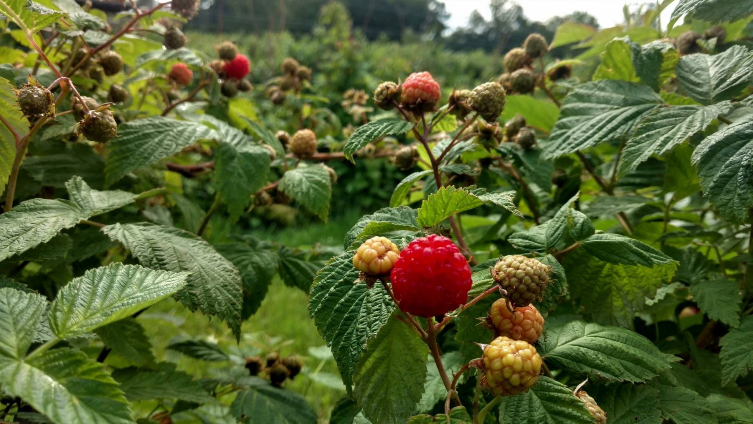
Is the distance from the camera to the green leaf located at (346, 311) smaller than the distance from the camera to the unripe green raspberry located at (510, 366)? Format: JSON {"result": false}
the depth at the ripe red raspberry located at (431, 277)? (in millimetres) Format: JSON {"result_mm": 185}
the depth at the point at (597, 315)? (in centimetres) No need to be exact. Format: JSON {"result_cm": 26}
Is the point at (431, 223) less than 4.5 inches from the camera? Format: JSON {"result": false}
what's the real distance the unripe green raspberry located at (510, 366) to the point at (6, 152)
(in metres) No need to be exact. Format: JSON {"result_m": 0.20}
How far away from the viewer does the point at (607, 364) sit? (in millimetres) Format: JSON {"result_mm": 216}
